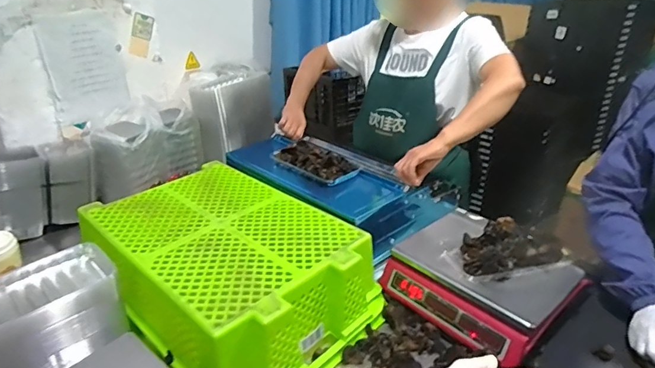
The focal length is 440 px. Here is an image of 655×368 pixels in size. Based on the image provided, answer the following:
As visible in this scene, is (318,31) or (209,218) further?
(318,31)

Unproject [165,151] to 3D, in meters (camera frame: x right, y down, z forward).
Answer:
(-0.454, -0.090, 1.196)

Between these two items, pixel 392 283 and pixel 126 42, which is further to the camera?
pixel 126 42

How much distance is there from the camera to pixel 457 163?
1329mm

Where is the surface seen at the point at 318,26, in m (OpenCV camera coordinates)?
(-0.046, -0.786, 2.164)

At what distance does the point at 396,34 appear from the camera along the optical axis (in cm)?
133.8

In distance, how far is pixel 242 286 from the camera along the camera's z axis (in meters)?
0.70

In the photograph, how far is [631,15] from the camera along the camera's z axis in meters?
2.36

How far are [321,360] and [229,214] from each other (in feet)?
1.11

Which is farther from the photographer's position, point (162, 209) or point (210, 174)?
point (210, 174)

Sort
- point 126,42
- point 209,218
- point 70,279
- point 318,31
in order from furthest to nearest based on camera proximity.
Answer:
point 318,31, point 126,42, point 209,218, point 70,279

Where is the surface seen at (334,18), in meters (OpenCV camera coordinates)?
(0.031, -0.836, 2.181)

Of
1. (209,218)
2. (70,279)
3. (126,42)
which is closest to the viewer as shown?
(70,279)

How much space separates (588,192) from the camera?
36.97 inches

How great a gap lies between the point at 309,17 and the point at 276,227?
5.150ft

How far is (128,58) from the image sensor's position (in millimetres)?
1214

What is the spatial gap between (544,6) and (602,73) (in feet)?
1.65

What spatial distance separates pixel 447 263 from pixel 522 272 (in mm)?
131

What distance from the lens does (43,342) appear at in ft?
2.16

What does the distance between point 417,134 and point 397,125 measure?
0.06m

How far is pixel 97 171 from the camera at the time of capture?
1.08 metres

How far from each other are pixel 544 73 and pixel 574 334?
204.4 cm

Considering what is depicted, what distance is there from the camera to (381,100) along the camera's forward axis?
1344 millimetres
